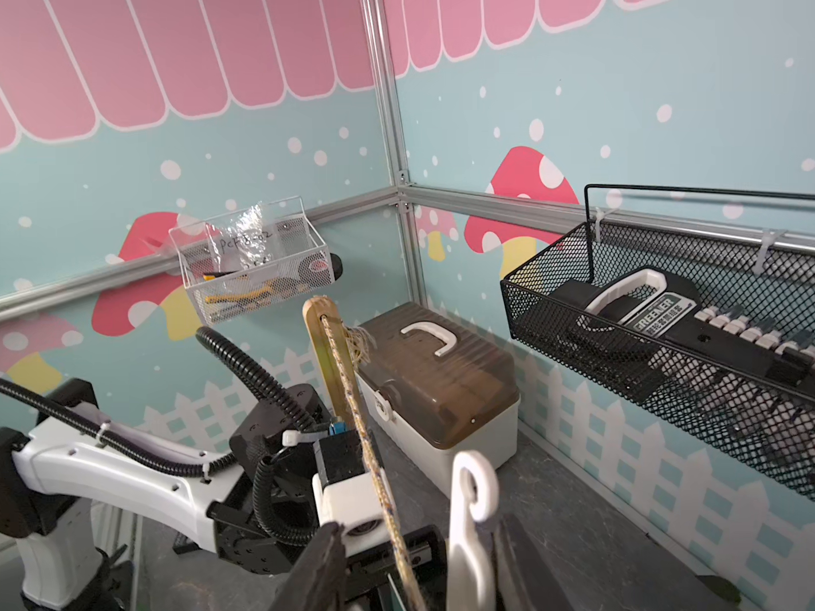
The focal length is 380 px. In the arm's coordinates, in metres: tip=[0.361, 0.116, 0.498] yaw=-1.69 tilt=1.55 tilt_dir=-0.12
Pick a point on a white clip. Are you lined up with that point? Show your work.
White clip: pixel (771, 237)
Spot straight below the gripper: (434, 561)
Gap right in the picture ≈ 0.305 m
Gap up in the picture ≈ 0.274 m
Picture right, in the arm's axes = (cos(yaw), sin(yaw)) = (cos(-1.69), sin(-1.69)) = (-0.119, -0.993)
Picture up, in the arm's axes = (-sin(yaw), cos(yaw)) = (0.993, -0.119)
Move = gap right × picture right + gap up × picture up = 0.305 × (-0.119, -0.993) + 0.274 × (0.993, -0.119) = (0.236, -0.335) m
Goal = tip + move = (0.361, 0.116) + (0.236, -0.335) = (0.597, -0.219) m
Distance to move = √(0.236² + (-0.335)²) = 0.410 m
Lined up (within 0.02 m)? 0.410 ≥ 0.02, so no
